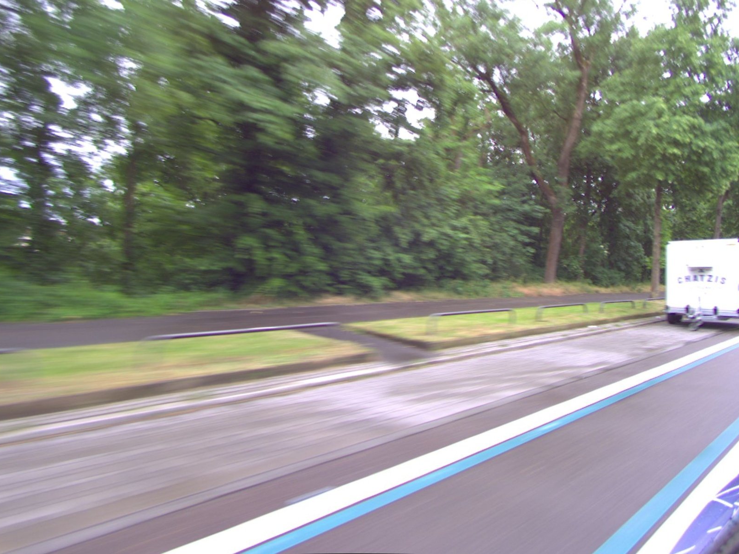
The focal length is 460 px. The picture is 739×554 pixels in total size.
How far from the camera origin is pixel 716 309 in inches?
525

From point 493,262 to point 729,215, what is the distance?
23.1 m

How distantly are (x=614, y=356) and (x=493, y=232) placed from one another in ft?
34.0

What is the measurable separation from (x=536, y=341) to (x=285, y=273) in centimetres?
723

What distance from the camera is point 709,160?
709 inches

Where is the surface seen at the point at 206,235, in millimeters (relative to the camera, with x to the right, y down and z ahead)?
(-5616, -1378, 15646)

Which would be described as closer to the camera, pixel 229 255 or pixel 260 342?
pixel 260 342

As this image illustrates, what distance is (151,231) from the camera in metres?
14.2

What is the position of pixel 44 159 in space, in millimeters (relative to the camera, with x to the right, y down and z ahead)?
(-12595, -4381, 17393)

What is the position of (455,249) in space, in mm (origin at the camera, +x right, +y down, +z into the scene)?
(3455, -1048, 18522)

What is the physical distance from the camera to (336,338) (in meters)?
8.24

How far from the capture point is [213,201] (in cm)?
1243

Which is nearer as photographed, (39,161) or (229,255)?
(229,255)

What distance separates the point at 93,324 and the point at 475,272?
13.8 metres

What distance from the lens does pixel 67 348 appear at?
254 inches

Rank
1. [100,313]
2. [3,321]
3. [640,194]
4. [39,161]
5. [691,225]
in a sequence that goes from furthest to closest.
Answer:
[691,225], [640,194], [39,161], [100,313], [3,321]

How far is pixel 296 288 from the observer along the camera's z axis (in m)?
13.4

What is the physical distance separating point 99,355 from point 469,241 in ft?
50.4

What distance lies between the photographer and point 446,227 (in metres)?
16.8

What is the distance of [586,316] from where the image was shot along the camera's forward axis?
13.0 metres

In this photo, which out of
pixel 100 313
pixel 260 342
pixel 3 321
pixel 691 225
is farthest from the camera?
pixel 691 225

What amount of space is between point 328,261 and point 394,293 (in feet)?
10.3
